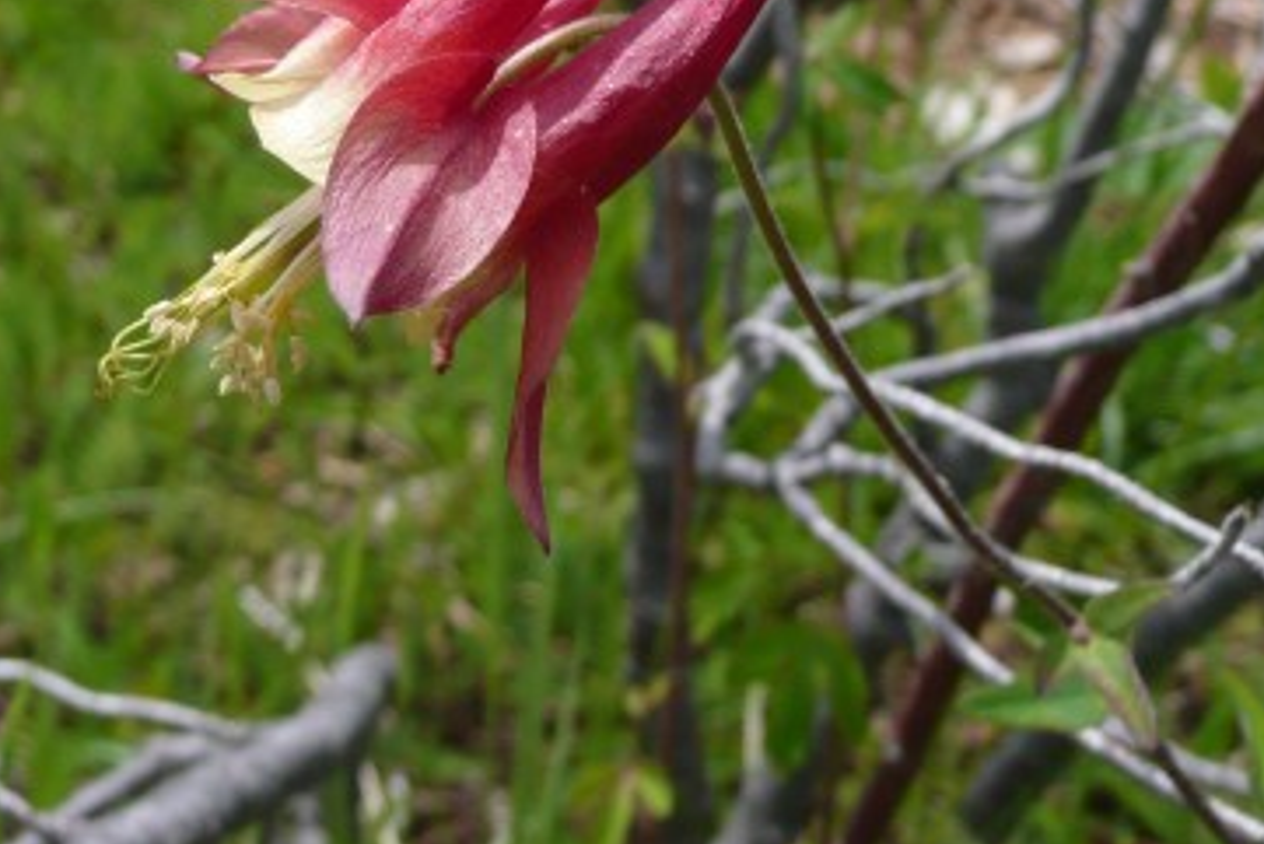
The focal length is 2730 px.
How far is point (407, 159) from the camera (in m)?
0.129
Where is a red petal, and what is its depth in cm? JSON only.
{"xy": [667, 47], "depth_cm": 13.2}
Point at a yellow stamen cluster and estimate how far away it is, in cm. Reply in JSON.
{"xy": [232, 302], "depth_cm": 13.7}
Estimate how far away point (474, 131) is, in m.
0.130
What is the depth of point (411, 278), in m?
0.125
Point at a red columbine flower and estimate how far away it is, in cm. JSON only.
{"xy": [470, 96], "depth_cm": 13.2}
